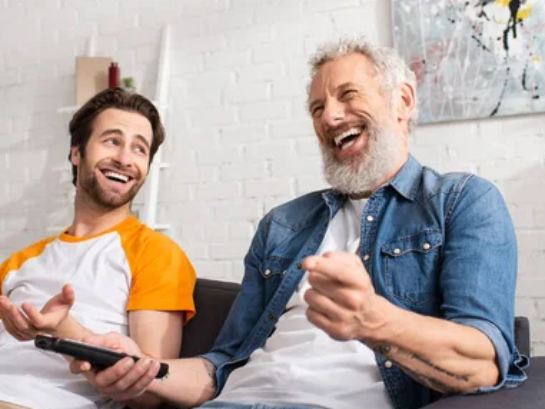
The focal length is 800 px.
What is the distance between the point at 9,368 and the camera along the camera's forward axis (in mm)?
1900

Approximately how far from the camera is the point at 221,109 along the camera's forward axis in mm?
3593

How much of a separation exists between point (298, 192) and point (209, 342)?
58.6 inches

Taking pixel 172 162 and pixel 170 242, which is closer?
pixel 170 242

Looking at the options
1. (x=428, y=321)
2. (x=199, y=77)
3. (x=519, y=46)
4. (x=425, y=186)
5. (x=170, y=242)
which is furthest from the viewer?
(x=199, y=77)

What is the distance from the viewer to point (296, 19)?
11.1 ft

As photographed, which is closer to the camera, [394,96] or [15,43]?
[394,96]

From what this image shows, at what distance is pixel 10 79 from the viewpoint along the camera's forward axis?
424 centimetres

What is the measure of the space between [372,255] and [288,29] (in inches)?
78.0

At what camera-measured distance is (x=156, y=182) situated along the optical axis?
3.65 meters

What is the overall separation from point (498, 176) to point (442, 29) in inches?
24.1

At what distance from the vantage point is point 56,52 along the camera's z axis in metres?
4.10

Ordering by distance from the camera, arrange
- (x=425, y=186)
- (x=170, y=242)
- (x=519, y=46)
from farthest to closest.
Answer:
(x=519, y=46) → (x=170, y=242) → (x=425, y=186)

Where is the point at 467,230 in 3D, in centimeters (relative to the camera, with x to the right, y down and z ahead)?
(37, 5, 152)

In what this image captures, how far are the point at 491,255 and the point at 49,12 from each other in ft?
10.7

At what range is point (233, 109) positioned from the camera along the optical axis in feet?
11.7

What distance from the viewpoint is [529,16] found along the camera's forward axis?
2.89 m

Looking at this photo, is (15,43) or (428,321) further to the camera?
(15,43)

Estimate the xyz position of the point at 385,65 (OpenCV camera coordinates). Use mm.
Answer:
(269, -332, 1880)

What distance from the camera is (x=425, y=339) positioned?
50.3 inches

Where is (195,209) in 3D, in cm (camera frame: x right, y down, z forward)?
(-35, 2, 366)

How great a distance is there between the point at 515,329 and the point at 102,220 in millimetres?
1105

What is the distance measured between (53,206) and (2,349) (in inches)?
86.0
